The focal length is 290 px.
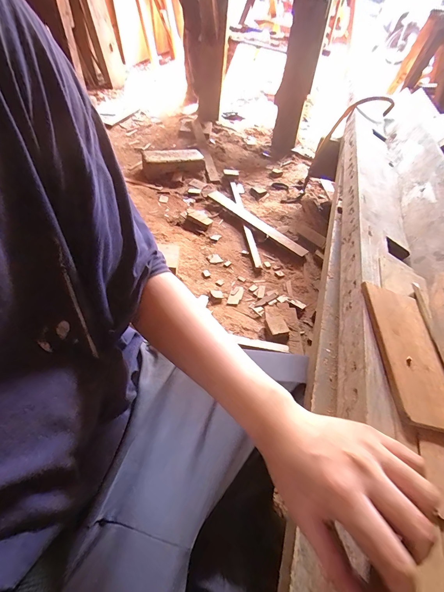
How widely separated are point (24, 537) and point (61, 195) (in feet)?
0.984

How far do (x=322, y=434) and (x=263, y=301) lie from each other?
26.30 inches

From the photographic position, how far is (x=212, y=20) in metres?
1.556

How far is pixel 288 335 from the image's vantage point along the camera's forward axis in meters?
0.786

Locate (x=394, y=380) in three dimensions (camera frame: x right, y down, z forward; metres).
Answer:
(0.215, 0.105, 0.367)

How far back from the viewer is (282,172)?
4.780 feet

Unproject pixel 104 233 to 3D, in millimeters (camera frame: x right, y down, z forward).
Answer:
(-116, -62, 292)

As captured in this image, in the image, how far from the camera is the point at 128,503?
0.353 meters

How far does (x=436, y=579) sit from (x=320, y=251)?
877 mm

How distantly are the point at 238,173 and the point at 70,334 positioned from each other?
4.175 ft

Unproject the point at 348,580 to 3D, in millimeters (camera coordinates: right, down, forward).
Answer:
(89, 200, 207)

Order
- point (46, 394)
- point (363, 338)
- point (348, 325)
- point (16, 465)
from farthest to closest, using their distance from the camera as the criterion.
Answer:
1. point (348, 325)
2. point (363, 338)
3. point (46, 394)
4. point (16, 465)

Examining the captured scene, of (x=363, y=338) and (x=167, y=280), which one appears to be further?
(x=363, y=338)

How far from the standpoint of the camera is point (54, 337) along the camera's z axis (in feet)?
0.971

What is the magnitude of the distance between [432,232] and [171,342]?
0.592m

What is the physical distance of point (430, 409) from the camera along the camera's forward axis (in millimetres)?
359

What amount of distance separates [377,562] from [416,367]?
0.275 m

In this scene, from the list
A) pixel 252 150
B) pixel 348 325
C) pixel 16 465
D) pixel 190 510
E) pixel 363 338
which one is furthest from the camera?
pixel 252 150

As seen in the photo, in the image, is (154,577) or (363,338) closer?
(154,577)

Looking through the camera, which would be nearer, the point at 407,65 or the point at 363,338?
the point at 363,338

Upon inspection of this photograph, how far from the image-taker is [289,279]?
96.7cm

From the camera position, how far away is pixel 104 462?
1.166 feet

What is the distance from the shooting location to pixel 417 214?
673mm
